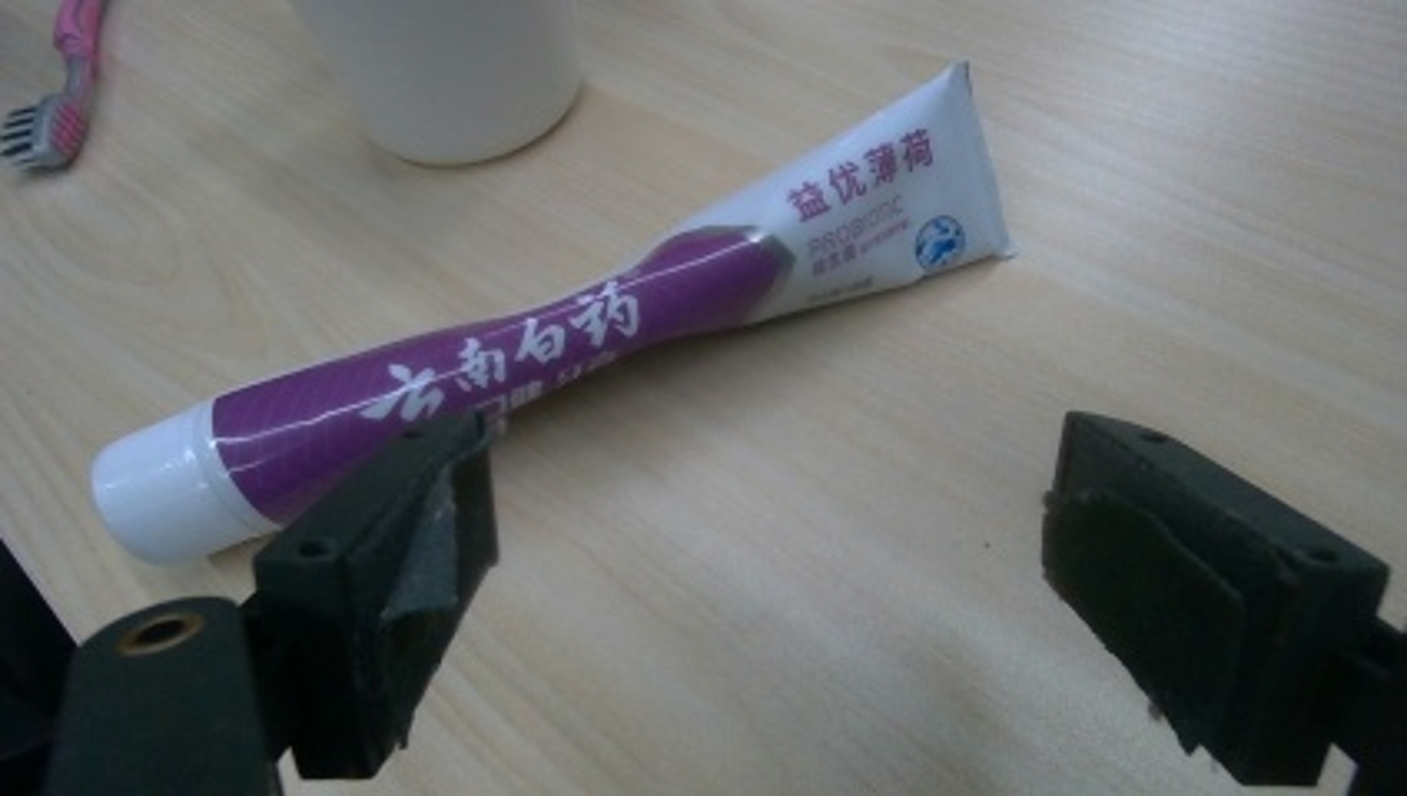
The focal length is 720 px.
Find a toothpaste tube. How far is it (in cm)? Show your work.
Position in the image: (877, 213)
Edge pixels: (125, 543), (988, 156)
Span in pixels = sqrt((988 - 125)^2 + (543 - 156)^2) = 946 px
Real span: about 19.1 cm
Distance from the camera = focal length * real span / span in pixels = 720 * 19.1 / 946 = 14.5 cm
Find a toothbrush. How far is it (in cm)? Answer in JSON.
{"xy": [44, 127], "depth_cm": 22.4}
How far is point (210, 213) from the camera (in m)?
0.21
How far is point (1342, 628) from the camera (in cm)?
6.2
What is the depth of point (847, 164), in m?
0.15
